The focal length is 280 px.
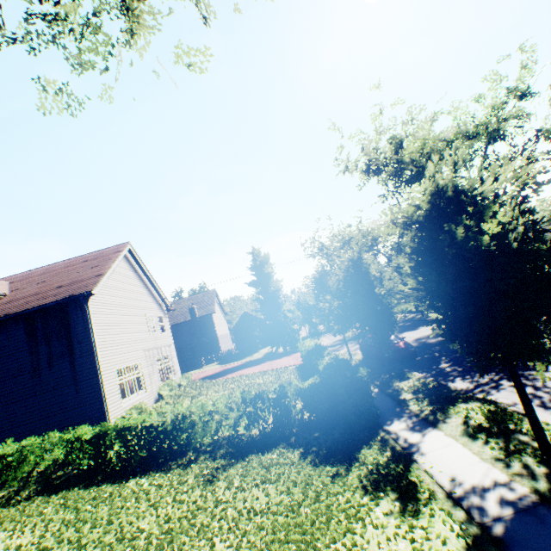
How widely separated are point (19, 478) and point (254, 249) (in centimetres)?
3062

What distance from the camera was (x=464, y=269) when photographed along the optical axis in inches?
209

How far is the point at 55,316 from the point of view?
14.2 metres

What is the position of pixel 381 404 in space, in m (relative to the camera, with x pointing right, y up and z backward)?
(3.96, -4.80, -10.27)

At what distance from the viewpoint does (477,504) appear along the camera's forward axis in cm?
480

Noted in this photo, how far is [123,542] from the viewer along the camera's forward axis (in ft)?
18.2

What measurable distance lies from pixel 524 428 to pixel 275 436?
690 centimetres

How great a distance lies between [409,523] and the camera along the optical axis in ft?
15.9

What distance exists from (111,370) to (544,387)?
58.6 feet

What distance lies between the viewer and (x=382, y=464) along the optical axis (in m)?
6.62

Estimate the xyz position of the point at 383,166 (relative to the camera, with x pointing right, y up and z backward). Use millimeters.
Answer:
(11147, 11236, -28422)

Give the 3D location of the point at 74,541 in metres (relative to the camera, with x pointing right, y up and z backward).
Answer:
(-4.30, -5.69, -5.90)

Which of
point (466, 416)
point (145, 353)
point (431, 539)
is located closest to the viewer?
point (431, 539)

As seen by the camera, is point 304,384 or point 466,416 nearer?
point 466,416

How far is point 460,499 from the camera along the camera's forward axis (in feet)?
16.4

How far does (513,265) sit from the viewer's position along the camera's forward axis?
15.2 ft

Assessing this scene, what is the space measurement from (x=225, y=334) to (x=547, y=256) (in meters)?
46.5

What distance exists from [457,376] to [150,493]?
1129 centimetres

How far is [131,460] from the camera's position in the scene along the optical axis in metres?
9.45

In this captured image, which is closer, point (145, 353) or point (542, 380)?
point (542, 380)

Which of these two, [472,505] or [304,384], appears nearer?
[472,505]

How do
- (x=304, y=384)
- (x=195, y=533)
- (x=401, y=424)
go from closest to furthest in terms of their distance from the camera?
(x=195, y=533) → (x=401, y=424) → (x=304, y=384)

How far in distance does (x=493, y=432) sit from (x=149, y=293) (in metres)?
21.9
